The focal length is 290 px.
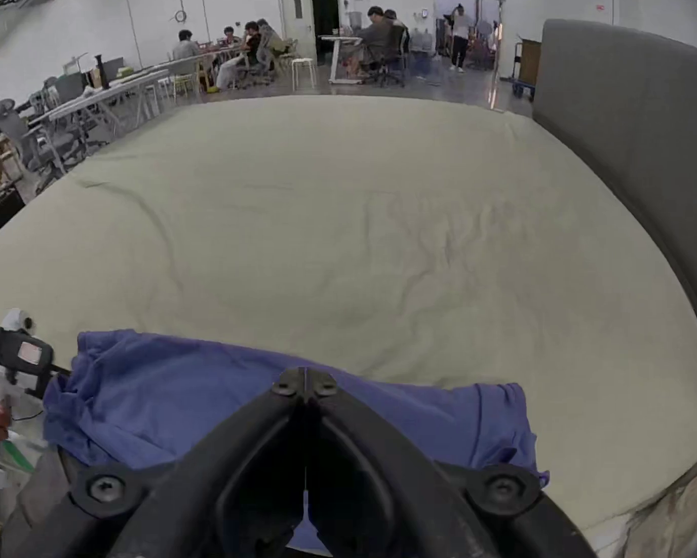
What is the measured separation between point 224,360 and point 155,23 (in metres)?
9.058

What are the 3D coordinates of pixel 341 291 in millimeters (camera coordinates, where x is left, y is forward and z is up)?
(9, 379, -16)

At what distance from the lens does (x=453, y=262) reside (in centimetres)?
42.0

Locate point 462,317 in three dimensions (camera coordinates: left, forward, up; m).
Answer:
(-0.146, 0.353, -0.050)

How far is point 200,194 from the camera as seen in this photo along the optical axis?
1.776 feet

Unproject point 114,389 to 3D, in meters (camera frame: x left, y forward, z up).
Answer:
(0.212, 0.198, -0.114)

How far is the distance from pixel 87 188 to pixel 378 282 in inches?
35.09

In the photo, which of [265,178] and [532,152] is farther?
[532,152]

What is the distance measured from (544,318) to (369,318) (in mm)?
249

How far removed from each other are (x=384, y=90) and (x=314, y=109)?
10.426 feet

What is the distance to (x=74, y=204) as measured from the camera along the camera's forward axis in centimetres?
53.7

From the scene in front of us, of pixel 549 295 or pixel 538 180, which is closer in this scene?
pixel 549 295

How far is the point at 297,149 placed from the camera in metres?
0.700

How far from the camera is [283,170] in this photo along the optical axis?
61.6 cm

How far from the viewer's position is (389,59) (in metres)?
3.259

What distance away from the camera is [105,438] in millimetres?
167

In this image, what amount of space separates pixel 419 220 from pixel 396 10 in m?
6.955

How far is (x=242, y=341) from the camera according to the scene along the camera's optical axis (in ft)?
1.051

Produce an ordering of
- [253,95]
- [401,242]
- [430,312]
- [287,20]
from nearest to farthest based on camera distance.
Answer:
[430,312], [401,242], [253,95], [287,20]

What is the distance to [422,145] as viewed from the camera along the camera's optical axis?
28.66 inches

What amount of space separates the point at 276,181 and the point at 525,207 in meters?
0.538

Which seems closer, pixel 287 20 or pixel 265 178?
pixel 265 178

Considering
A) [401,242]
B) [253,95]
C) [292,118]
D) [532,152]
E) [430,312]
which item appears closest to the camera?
[430,312]
